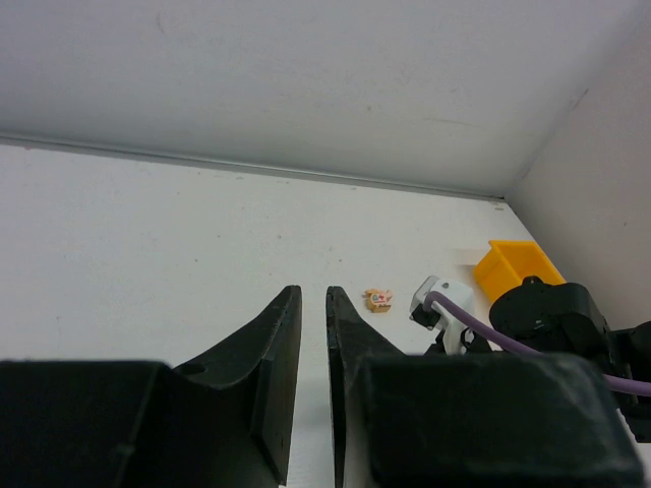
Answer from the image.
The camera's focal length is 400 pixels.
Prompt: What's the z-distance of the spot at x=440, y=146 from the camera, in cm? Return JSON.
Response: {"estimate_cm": 87.2}

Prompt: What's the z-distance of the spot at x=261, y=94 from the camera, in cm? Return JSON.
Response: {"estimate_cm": 69.0}

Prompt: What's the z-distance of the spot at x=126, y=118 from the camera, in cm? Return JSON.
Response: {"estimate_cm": 66.4}

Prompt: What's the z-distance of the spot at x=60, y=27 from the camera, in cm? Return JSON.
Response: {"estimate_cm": 55.2}

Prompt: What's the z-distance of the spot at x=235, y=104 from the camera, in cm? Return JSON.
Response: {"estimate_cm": 69.1}

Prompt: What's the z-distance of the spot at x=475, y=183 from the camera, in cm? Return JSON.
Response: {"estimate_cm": 98.2}

